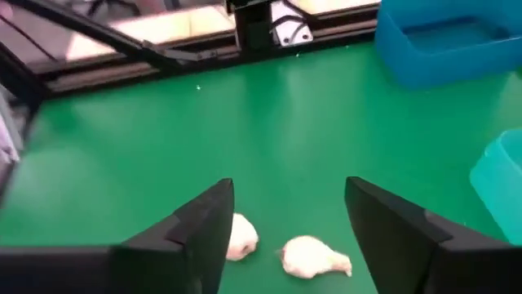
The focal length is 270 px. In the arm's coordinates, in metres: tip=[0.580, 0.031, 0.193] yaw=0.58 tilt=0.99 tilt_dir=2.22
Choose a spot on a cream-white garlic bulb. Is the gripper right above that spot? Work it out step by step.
Cream-white garlic bulb: at (308, 258)
Where the gripper would land: (291, 274)
Gap right in the image ≈ 0.017 m
Gap up in the image ≈ 0.012 m
Image right, in the arm's axes = (cos(yaw), sin(yaw)) = (cos(0.58), sin(0.58)) = (0.836, 0.548)
Image up, in the arm's axes = (-sin(yaw), cos(yaw)) = (-0.548, 0.836)
Move = gap right × image right + gap up × image up = 0.017 × (0.836, 0.548) + 0.012 × (-0.548, 0.836) = (0.008, 0.019) m
New position = tip + move = (0.580, 0.031) + (0.008, 0.019) = (0.588, 0.050) m
Length of the move = √(0.008² + 0.019²) = 0.021 m
Lined up (within 0.02 m)? 0.021 ≥ 0.02, so no
